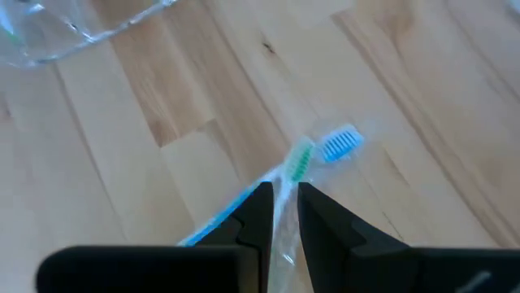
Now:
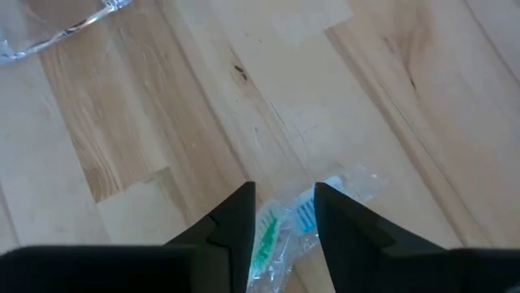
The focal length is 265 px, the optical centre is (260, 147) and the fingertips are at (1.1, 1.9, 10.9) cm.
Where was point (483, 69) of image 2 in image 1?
[455, 46]
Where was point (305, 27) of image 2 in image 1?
[316, 14]
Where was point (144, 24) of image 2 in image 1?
[192, 14]
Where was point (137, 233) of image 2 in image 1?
[194, 173]
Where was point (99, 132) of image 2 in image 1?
[159, 94]
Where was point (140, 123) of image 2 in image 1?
[191, 88]
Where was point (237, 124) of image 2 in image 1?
[267, 86]
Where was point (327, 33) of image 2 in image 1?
[333, 18]
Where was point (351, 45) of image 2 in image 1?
[352, 27]
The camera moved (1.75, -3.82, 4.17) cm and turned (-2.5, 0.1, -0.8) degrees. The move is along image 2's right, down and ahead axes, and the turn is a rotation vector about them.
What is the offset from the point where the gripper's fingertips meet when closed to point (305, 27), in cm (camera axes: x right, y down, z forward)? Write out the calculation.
Match in image 1: (316, 14)
Lens distortion: small
Corrected for the turn = (316, 14) rotated by (2.5, -0.1, 0.8) degrees = (319, 0)
Parallax in y = 0 − 27 = -27 px
Pixels from centre = 0 − 147 = -147 px
Depth = (focal length × move down − pixels from centre × move ahead) ÷ parallax = (265 × (-3.82) − (-147) × 4.17) ÷ (-27) = (-1012.3 − (-612.99)) ÷ (-27) = -399.31 ÷ (-27) = 14.8 cm
Right of the camera = (x − centre x) × depth ÷ focal length = (305 − 260) × 14.8 ÷ 265 = 2.5 cm
Down from the camera = (y − centre y) × depth ÷ focal length = (27 − 147) × 14.8 ÷ 265 = -6.7 cm
Offset = (right, down, depth) − fingertips = (2.5, -6.7, 14.8) − (1.1, 1.9, 10.9) = (1.4, -8.6, 3.9) cm
Between the fingers? no
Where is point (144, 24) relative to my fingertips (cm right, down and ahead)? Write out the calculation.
Match in image 1: (192, 14)
Lens distortion: small
Corrected for the turn = (192, 14) rotated by (2.5, -0.1, 0.8) degrees = (192, -2)
Parallax in x = 192 − 144 = 48 px
Pixels from centre = 192 − 260 = -68 px
Depth = (focal length × move right − pixels from centre × move ahead) ÷ parallax = (265 × 1.75 − (-68) × 4.17) ÷ 48 = (463.75 − (-283.56)) ÷ 48 = 747.31 ÷ 48 = 15.6 cm
Right of the camera = (x − centre x) × depth ÷ focal length = (144 − 260) × 15.6 ÷ 265 = -6.8 cm
Down from the camera = (y − centre y) × depth ÷ focal length = (24 − 147) × 15.6 ÷ 265 = -7.2 cm
Offset = (right, down, depth) − fingertips = (-6.8, -7.2, 15.6) − (1.1, 1.9, 10.9) = (-7.9, -9.1, 4.7) cm
Between the fingers? no
